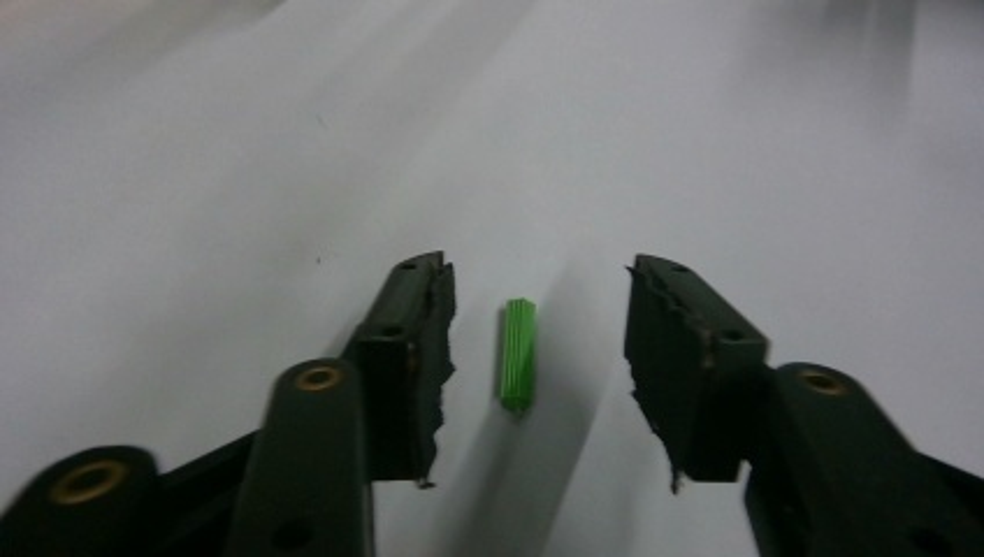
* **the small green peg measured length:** 27 mm
